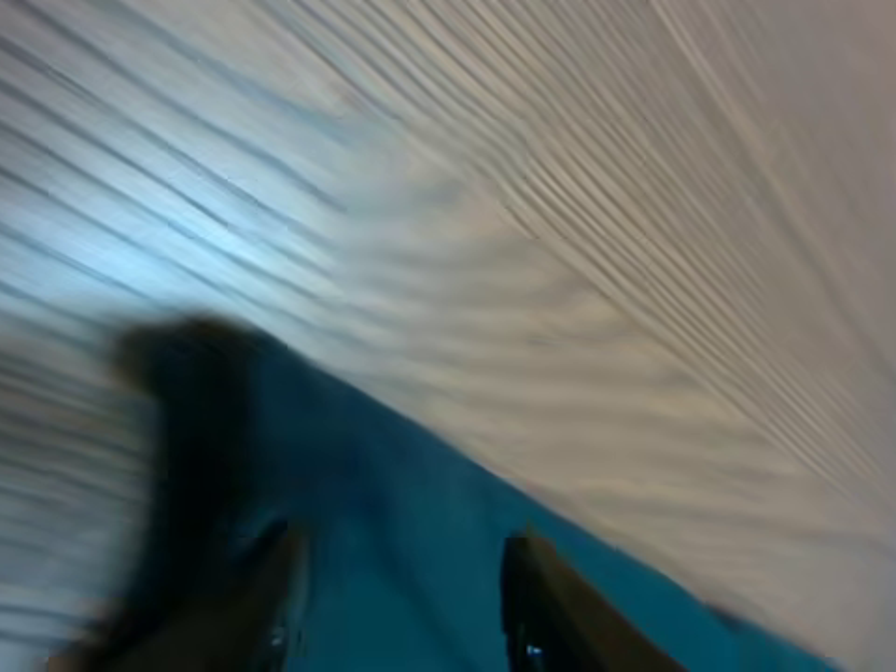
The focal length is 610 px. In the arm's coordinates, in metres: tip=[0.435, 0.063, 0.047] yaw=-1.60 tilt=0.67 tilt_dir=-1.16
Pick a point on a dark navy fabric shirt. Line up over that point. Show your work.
Dark navy fabric shirt: pixel (372, 488)
Spot straight below the gripper: (260, 444)
Error right in the picture ~ 0.031 m
Error up in the picture ~ -0.018 m
Picture right, in the arm's axes = (cos(yaw), sin(yaw)) = (cos(-1.60), sin(-1.60)) = (-0.029, -1.000)
Picture up, in the arm's axes = (-sin(yaw), cos(yaw)) = (1.000, -0.029)
Move = error right * picture right + error up * picture up = 0.031 * (-0.029, -1.000) + (-0.018) * (1.000, -0.029) = (-0.019, -0.030) m
New position = tip + move = (0.435, 0.063) + (-0.019, -0.030) = (0.416, 0.033) m
Distance to move = sqrt((-0.019)**2 + (-0.030)**2) = 0.036 m
Already lined up (within 0.02 m)? 0.036 >= 0.02, so no
